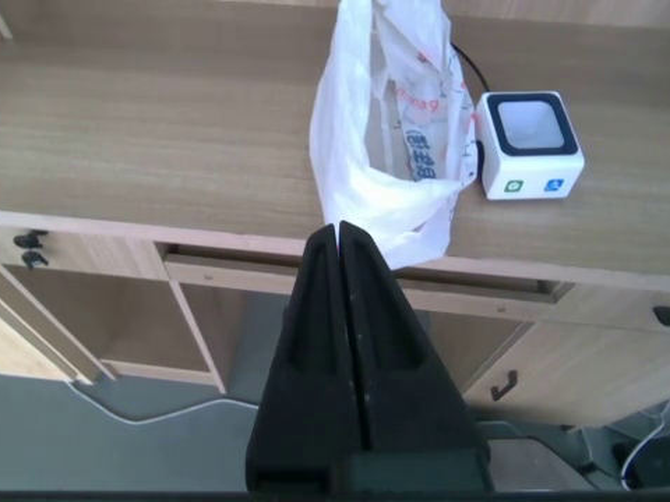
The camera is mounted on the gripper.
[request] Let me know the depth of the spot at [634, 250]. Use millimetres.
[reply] It's 511 millimetres away.
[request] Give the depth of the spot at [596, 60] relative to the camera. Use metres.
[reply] 0.707 metres from the camera.
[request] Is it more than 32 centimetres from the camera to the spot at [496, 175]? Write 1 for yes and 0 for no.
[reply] 1
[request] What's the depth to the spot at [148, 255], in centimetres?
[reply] It's 54.9 centimetres away.
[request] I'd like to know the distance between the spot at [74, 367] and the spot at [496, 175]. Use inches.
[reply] 36.8 inches or so.
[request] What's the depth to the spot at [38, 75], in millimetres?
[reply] 600 millimetres from the camera.
